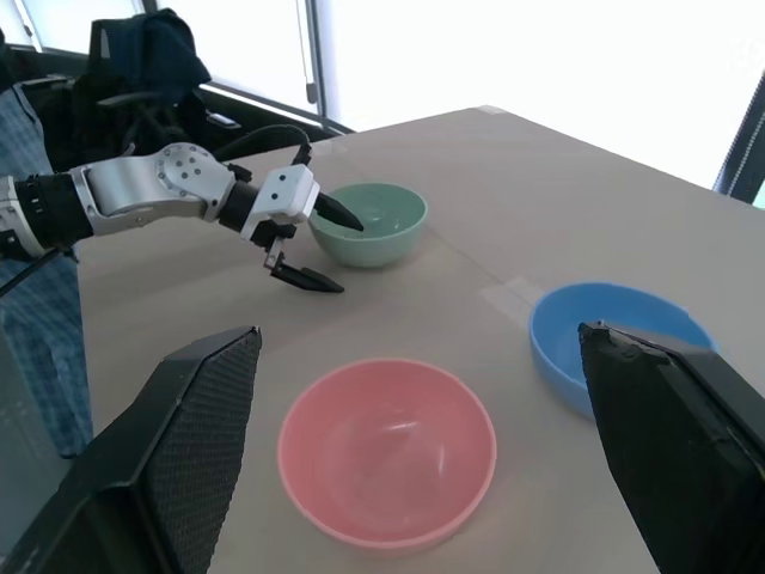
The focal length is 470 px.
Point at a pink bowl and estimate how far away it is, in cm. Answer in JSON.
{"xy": [389, 441], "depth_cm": 34.1}
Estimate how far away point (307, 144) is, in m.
0.462
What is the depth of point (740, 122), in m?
0.762
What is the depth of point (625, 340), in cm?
8.5
